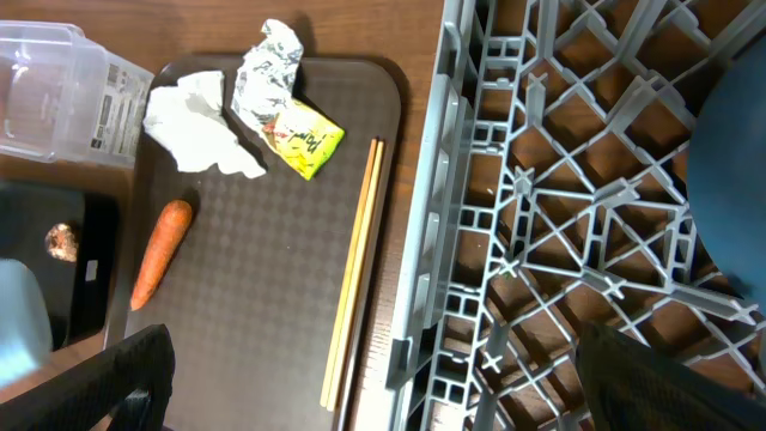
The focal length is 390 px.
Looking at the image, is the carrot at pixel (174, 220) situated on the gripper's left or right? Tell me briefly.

From what I can see, left.

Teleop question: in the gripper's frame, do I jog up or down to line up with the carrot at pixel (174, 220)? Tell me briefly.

The gripper should go down.

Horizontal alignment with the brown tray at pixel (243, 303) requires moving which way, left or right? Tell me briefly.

left

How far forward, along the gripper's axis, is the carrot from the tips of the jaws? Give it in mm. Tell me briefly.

279 millimeters along the approach axis.

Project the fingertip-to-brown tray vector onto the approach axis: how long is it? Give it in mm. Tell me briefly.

Roughly 238 millimeters.

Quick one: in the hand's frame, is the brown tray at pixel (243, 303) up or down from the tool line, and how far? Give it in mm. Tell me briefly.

Move 168 millimeters down.

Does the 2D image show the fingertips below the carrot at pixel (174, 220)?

Yes.

